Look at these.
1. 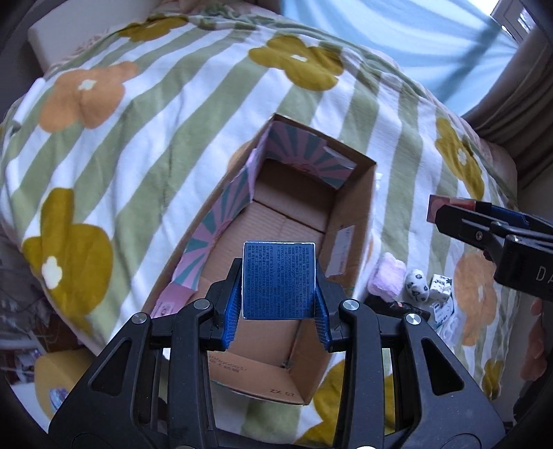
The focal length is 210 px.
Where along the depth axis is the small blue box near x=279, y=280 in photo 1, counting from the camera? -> 99 millimetres
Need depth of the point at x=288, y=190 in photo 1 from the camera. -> 341 millimetres
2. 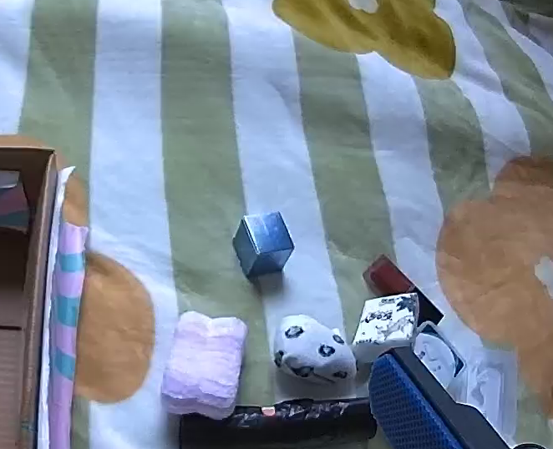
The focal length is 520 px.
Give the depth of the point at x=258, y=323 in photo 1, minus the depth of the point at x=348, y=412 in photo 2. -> -103 millimetres
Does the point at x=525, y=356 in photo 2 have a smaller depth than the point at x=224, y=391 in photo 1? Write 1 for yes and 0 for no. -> 0
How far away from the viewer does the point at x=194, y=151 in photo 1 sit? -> 321 millimetres
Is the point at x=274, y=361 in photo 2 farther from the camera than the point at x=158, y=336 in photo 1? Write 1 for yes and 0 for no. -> 1
